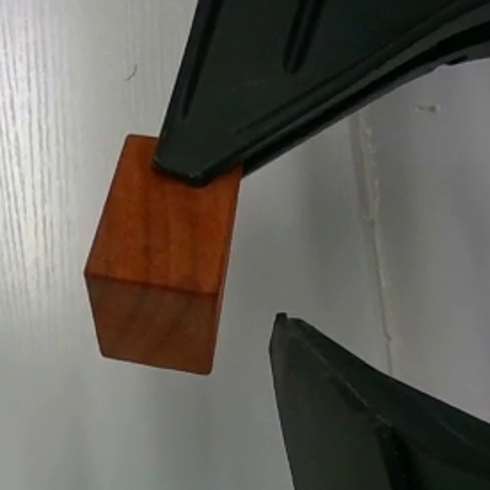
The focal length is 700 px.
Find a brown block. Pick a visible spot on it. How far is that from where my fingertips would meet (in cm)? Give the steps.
Where the fingertips would meet: pixel (113, 337), depth: about 14.9 cm
Brown block: pixel (164, 237), depth: about 15.1 cm
Ahead = object depth - fingertip depth = 15.1 - 14.9 = 0.2 cm
Right of the fingertips: about 1.1 cm
Down from the fingertips: about -2.2 cm
Distance = sqrt(ahead^2 + right^2 + down^2) = sqrt(0.2^2 + 1.1^2 + (-2.2)^2) = 2.5 cm
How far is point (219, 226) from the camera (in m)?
0.152
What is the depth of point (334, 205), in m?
0.396
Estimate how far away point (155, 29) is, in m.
0.400
